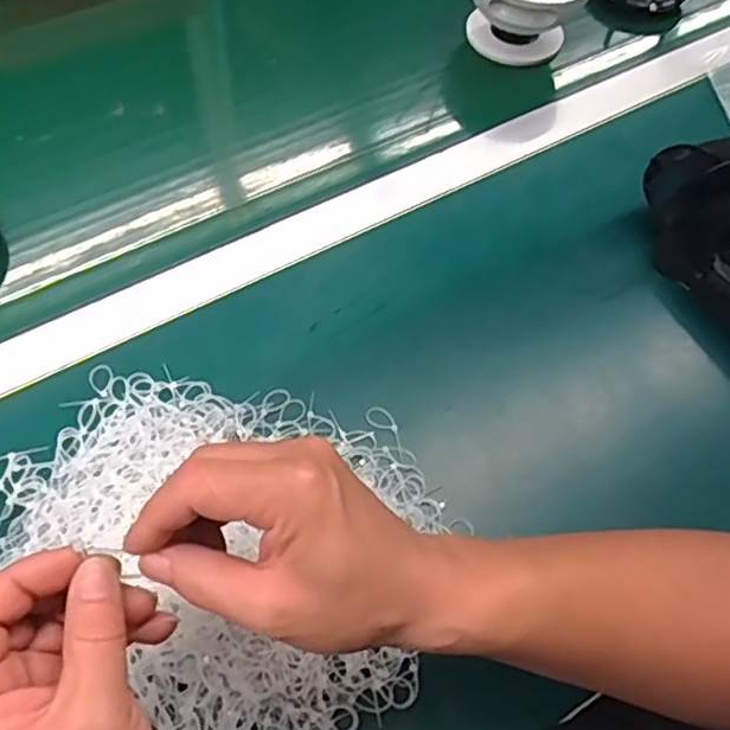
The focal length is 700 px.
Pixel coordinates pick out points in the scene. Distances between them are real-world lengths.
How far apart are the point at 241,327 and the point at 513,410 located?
201mm

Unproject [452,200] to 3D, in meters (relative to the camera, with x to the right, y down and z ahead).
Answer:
(0.070, -0.132, 0.564)

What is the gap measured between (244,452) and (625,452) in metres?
0.296

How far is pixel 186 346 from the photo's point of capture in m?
0.490

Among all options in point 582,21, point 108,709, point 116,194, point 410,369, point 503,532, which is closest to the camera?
point 108,709

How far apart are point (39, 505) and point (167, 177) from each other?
11.47 inches

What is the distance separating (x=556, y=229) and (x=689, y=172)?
10.0 centimetres

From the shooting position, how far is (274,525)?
0.901ft

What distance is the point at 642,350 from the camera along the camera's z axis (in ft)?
1.719

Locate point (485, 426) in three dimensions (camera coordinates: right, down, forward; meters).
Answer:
(0.082, 0.041, 0.485)

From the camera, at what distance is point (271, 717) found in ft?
1.253

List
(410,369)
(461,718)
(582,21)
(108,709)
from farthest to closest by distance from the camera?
(582,21), (410,369), (461,718), (108,709)

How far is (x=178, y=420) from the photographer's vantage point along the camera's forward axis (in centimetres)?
45.3

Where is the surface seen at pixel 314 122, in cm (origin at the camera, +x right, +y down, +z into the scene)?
(-4.5, -21.5, 61.6)

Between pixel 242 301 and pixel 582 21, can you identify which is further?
pixel 582 21

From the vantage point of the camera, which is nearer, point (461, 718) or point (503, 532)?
point (461, 718)

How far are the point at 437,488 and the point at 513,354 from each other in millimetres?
120

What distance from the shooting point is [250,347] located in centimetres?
49.5

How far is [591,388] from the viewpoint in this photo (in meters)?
0.503

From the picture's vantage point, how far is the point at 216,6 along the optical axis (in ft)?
2.753

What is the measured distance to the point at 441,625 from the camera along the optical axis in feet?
0.961

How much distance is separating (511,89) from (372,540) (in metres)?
0.559
